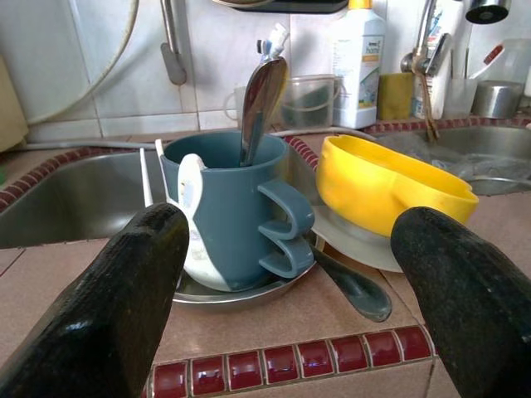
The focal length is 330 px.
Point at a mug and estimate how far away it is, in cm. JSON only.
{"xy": [251, 242], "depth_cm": 19.9}
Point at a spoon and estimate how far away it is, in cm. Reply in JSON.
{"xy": [367, 298], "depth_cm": 16.3}
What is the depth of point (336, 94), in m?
0.595
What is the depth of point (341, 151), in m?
0.224
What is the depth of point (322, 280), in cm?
23.9
